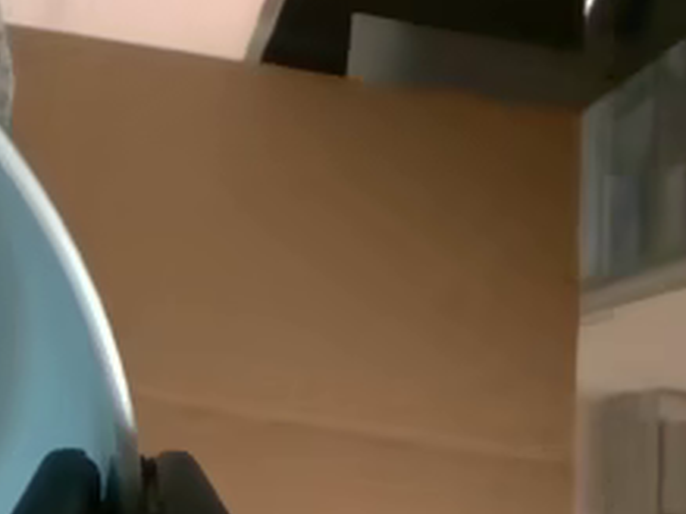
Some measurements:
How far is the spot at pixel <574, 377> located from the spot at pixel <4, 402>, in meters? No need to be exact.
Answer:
approx 1.15 m
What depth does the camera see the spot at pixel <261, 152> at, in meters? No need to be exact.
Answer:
Roughly 1.21 m from the viewpoint.
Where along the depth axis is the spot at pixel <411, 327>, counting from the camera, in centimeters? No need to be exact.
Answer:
I'd say 120 cm.
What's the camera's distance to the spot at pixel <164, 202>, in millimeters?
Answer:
The spot at pixel <164, 202> sits about 1167 mm away.
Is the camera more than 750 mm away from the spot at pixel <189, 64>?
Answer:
yep
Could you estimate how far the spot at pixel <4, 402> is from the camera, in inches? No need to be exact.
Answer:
Around 5 in.
